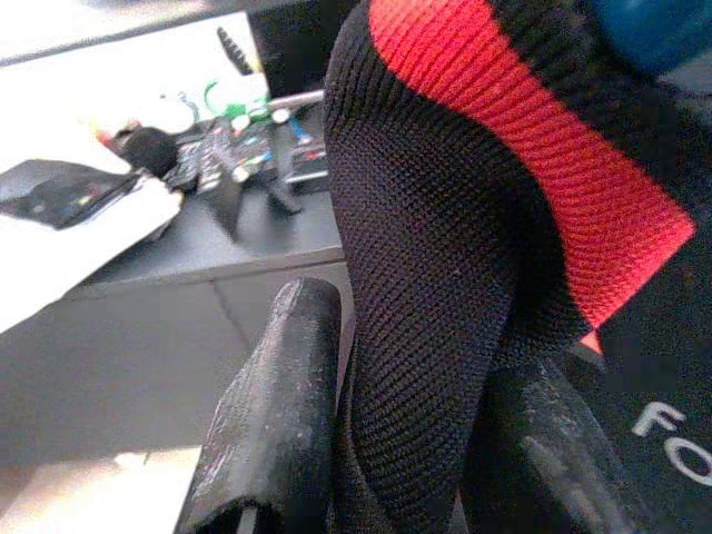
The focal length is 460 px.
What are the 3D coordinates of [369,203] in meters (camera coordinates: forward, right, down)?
(0.062, 0.002, -0.009)

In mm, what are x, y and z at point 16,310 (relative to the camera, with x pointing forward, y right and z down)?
(429, -329, 42)

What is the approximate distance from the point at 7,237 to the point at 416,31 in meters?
0.557

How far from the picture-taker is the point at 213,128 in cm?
69.7

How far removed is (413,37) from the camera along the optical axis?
2.11 inches

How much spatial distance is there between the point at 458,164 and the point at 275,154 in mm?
588

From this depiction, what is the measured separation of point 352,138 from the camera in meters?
0.063

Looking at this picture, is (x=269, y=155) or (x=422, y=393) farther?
(x=269, y=155)

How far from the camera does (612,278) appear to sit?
57mm

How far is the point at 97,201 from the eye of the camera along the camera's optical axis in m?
0.475

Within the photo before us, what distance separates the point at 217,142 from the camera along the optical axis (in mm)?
648

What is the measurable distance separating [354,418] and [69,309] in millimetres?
484

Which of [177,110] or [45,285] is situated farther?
[177,110]

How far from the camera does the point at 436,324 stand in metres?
0.057

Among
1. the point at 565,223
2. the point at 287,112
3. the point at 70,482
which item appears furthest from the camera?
the point at 70,482

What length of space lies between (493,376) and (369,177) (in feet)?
0.113

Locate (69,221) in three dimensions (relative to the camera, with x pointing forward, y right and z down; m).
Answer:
(0.457, -0.296, -0.047)

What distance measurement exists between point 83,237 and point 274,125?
347mm

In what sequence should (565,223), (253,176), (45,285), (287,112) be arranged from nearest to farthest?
(565,223) → (45,285) → (253,176) → (287,112)

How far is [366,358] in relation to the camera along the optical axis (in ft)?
0.198

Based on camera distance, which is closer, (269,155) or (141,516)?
(269,155)

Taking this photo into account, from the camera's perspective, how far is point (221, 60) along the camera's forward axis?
2.203 ft

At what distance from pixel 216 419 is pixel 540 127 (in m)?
0.056
